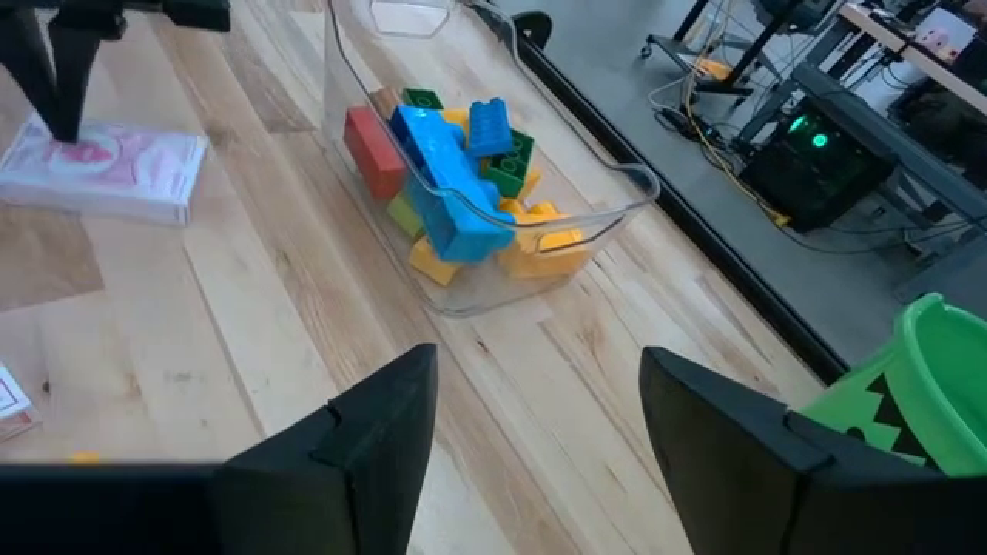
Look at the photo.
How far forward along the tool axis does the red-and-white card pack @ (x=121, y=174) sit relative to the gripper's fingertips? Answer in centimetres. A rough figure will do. 21 cm
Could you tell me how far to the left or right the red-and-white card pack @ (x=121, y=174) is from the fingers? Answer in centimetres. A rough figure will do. 24 cm to the left
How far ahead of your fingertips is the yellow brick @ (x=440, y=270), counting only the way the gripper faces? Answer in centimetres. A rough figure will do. 24 cm
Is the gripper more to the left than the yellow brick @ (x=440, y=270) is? nope
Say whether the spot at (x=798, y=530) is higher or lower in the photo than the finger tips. lower
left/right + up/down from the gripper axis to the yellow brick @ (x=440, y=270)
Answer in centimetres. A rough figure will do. 5 cm to the left / 6 cm down
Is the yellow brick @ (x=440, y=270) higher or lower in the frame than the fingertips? higher
